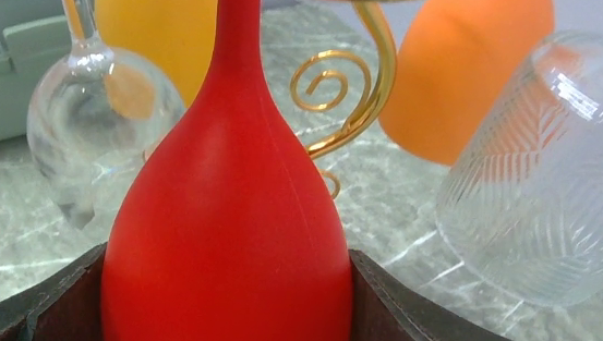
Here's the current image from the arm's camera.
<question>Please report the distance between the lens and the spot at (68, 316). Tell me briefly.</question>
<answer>The depth of the spot at (68, 316) is 9.7 cm.</answer>
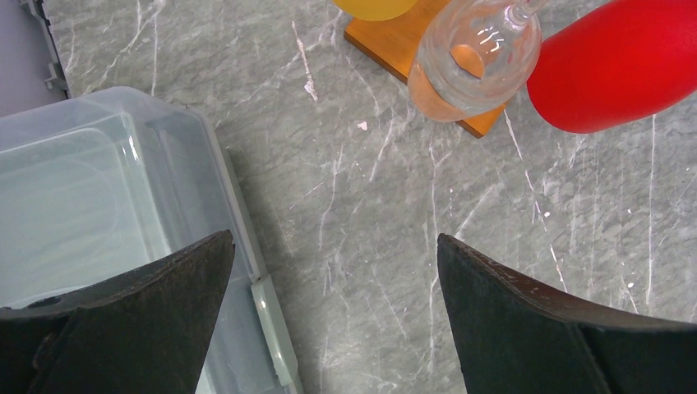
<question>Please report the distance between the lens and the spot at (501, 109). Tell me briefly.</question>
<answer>The depth of the spot at (501, 109) is 43.1 cm.</answer>
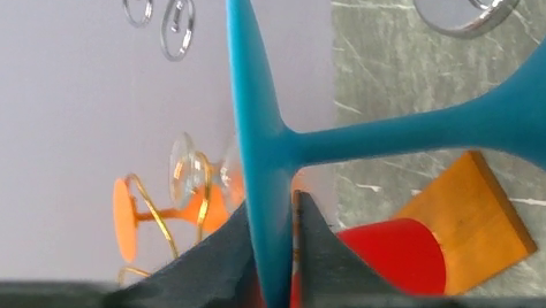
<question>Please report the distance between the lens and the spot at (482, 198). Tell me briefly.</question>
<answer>The depth of the spot at (482, 198) is 50.2 cm.</answer>
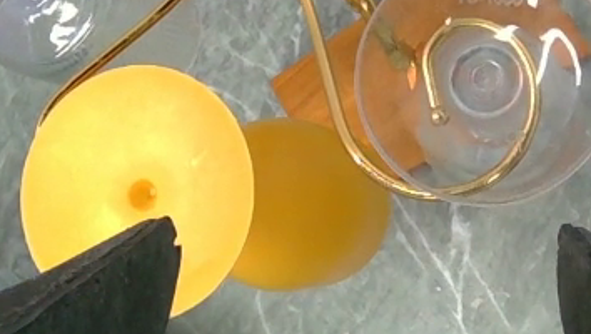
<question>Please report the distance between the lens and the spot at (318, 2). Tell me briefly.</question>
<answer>The depth of the spot at (318, 2) is 57.9 cm.</answer>
